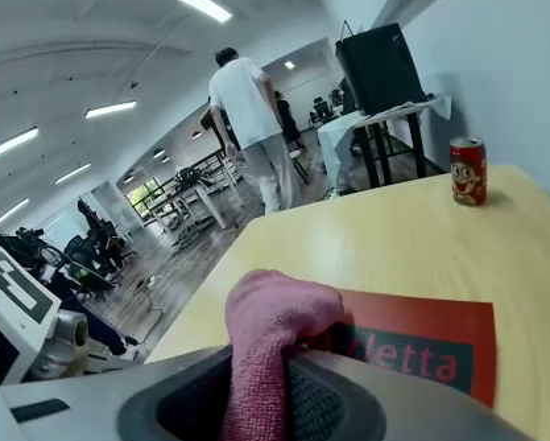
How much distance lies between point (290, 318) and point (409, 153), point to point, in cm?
roughly 288.4 centimetres
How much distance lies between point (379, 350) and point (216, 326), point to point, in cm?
roughly 21.7 centimetres
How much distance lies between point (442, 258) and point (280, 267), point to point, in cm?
roughly 22.3 centimetres
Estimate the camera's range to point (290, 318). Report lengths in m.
roughly 0.098 metres
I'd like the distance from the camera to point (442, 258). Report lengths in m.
roughly 0.190 metres
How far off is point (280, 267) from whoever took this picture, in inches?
roughly 12.3 inches
